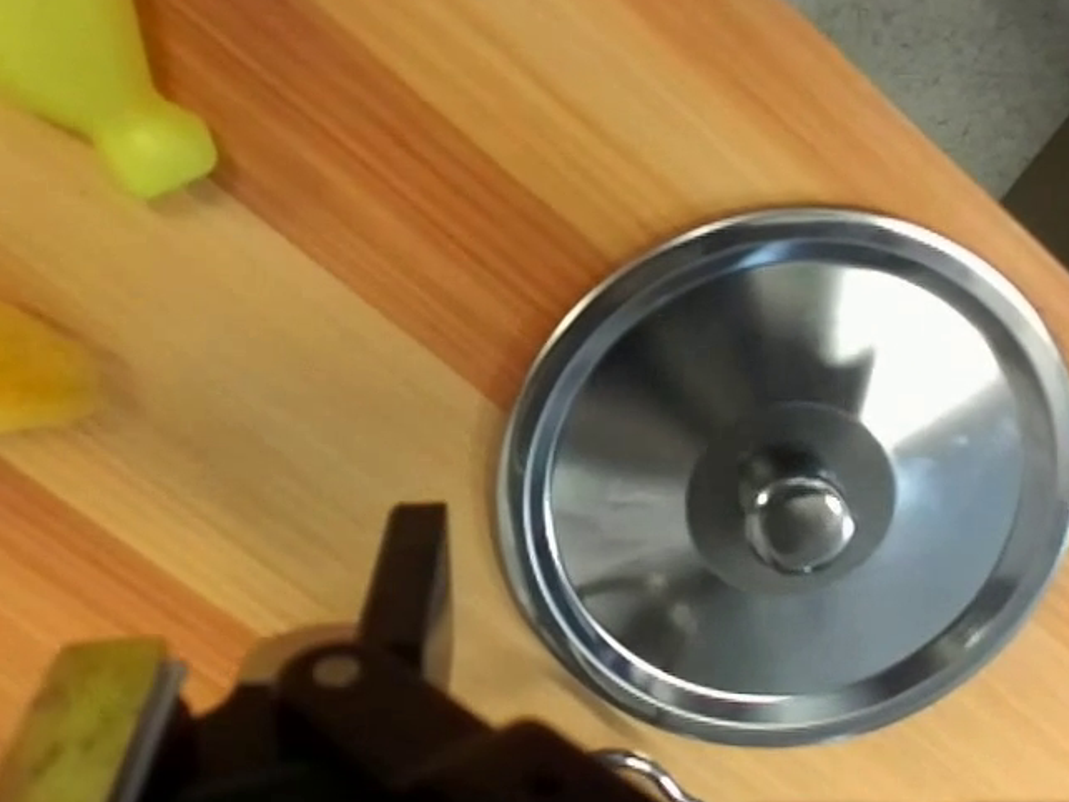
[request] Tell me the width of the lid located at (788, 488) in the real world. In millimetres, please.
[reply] 101
